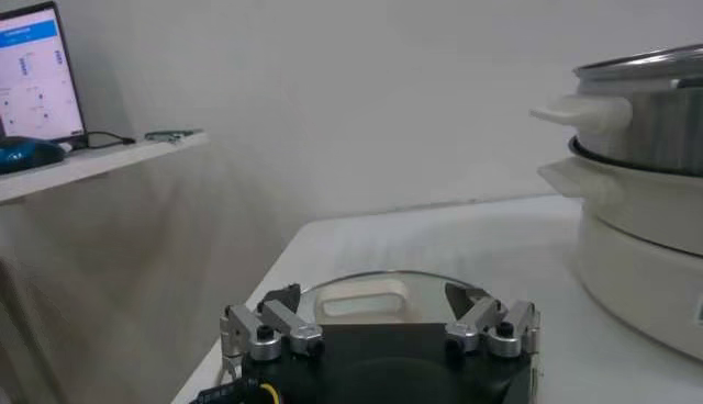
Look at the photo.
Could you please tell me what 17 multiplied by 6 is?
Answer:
17 multiplied by 6 is 102.
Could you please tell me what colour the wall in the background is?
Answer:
The wall is a plain light grey.
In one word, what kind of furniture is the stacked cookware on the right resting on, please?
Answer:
Table
From the camera, how far is the lit screen at <38, 70>? Roughly is fine.
Answer:
around 66 centimeters
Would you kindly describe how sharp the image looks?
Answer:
The image looks a little soft, with fine details not very crisp.
